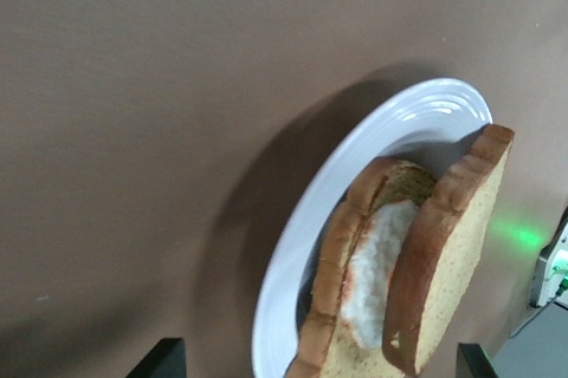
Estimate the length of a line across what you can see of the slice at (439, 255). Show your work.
True size ≈ 14.7 cm
Opposite edges: (393, 364), (494, 126)
Apparent size = √((494 - 393)² + (364 - 126)²) = 259 px
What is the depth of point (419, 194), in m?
0.288
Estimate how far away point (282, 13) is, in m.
0.190
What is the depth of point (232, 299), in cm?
23.7
